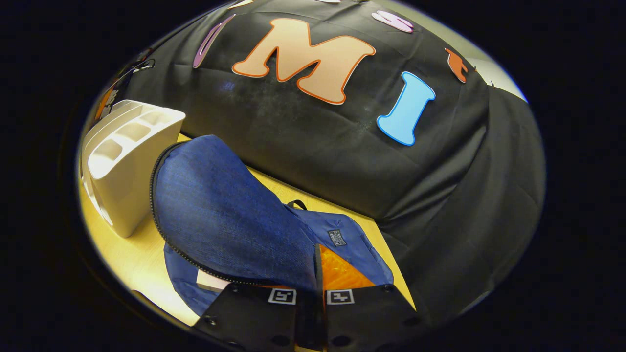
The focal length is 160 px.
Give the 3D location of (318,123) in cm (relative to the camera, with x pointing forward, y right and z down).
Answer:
(44.1, 1.5, -19.0)

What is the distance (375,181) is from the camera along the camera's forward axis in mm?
526

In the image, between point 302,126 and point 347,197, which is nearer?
point 302,126

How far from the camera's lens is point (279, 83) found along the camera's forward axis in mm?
377

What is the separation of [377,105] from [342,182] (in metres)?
0.32

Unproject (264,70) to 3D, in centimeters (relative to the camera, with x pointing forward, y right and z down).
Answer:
(34.3, -14.7, -37.5)

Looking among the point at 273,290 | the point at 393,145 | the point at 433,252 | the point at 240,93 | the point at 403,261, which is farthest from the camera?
the point at 403,261

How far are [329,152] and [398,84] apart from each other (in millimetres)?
361

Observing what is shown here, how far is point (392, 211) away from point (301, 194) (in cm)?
38.7

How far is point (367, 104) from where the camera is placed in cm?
40.7

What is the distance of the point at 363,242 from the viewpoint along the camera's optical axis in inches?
11.97

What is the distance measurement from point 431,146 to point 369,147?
265 mm

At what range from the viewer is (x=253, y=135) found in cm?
45.9

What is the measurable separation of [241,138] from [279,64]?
296 millimetres

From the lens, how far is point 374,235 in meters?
0.52

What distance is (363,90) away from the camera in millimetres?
386

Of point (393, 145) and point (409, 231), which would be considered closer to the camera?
point (393, 145)

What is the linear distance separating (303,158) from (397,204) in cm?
42.9

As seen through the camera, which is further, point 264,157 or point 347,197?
point 347,197

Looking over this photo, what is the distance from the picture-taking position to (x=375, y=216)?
0.60 meters

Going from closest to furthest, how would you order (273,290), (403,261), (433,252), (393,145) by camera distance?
(273,290), (393,145), (433,252), (403,261)

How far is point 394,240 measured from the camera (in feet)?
2.16

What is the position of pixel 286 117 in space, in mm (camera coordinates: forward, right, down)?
(431, -82, -215)
